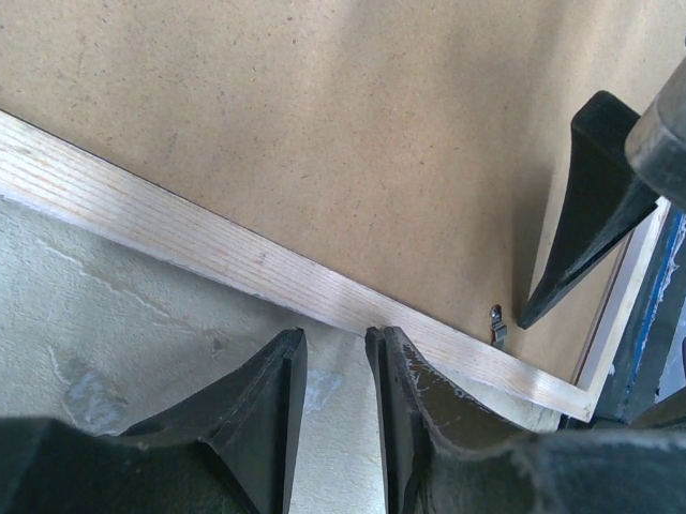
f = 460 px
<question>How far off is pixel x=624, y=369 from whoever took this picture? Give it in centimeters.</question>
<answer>About 29.2 centimeters</answer>
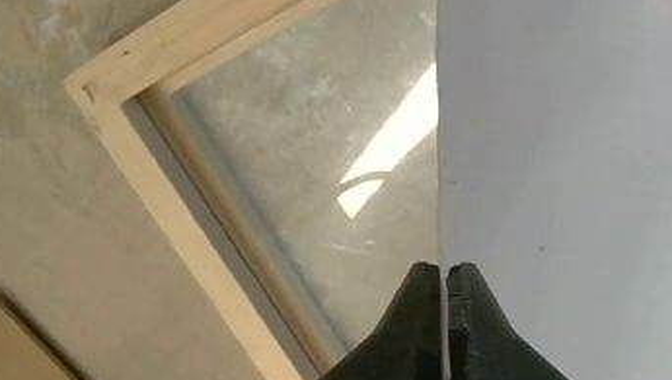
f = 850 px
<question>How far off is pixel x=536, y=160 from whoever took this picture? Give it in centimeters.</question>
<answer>About 21.1 centimeters</answer>
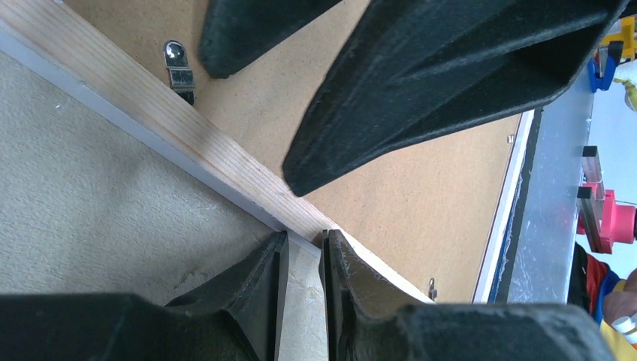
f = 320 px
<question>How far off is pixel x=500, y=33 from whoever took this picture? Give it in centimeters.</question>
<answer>About 6.8 centimeters</answer>
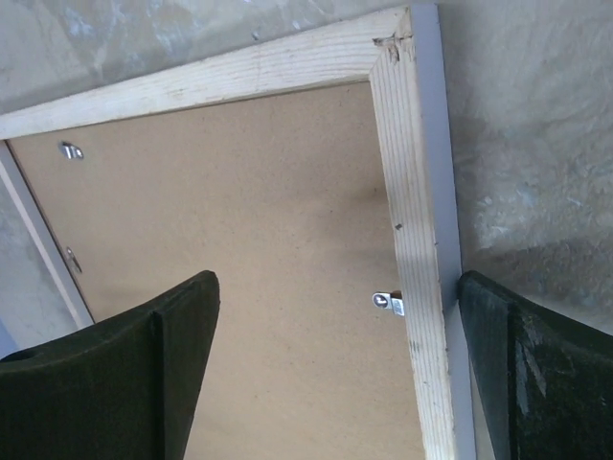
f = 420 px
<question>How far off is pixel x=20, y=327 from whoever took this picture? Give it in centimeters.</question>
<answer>About 58.2 centimeters</answer>
